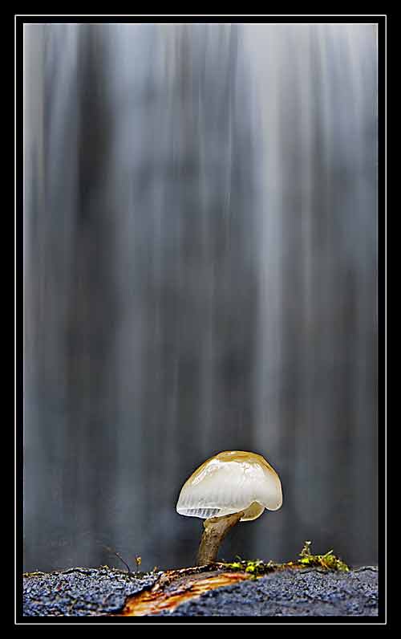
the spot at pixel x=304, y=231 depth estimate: 37 cm.
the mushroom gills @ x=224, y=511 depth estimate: 34 cm.
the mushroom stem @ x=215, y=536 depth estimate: 35 cm.
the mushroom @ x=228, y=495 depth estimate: 33 cm.
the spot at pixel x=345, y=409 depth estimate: 36 cm.
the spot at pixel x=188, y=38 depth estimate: 36 cm.
